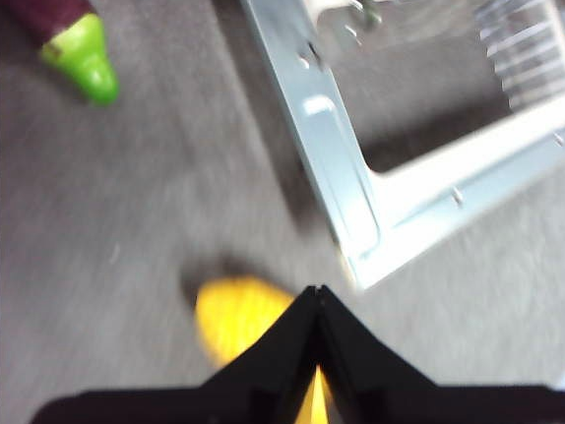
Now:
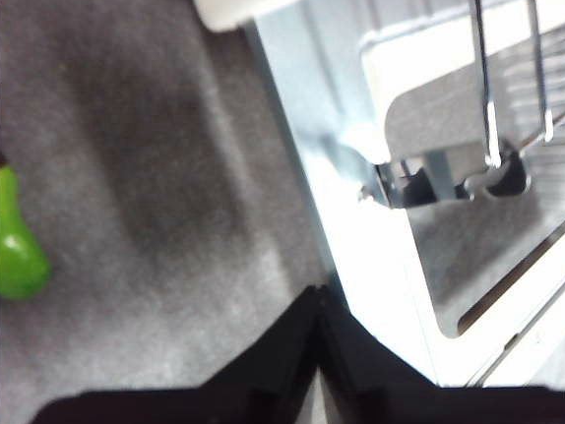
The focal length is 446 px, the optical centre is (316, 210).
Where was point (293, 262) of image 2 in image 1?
[275, 144]
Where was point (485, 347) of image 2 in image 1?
[413, 195]
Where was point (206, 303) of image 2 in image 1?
[214, 155]
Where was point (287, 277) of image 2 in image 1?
[271, 154]
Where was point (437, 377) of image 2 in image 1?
[371, 199]
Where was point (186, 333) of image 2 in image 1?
[201, 172]
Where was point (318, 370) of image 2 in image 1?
on the gripper
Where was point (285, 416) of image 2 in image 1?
on the gripper
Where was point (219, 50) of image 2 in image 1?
[222, 2]
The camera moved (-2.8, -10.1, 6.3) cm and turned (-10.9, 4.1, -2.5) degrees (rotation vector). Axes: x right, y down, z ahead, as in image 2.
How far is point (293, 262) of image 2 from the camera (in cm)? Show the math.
Same point in image 1: (275, 144)
Lens distortion: small
With the camera's turn undone = (275, 144) rotated by (10.9, -4.1, 2.5) degrees = (245, 50)
Disparity in y = 50 - 262 = -212 px
Pixels from centre = 50 - 210 = -160 px
Depth = (focal length × move down - pixels from centre × move ahead) / disparity = (446 × (-10.1) - (-160) × 6.3) / (-212) = (-4504.6 - (-1008)) / (-212) = -3496.6 / (-212) = 16.5 cm
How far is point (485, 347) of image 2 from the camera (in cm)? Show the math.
Same point in image 1: (413, 195)
Lens distortion: small
With the camera's turn undone = (413, 195) rotated by (10.9, -4.1, 2.5) degrees = (384, 113)
Disparity in y = 113 - 347 = -234 px
Pixels from centre = 113 - 210 = -97 px
Depth = (focal length × move down - pixels from centre × move ahead) / disparity = (446 × (-10.1) - (-97) × 6.3) / (-234) = (-4504.6 - (-611.1)) / (-234) = -3893.5 / (-234) = 16.6 cm
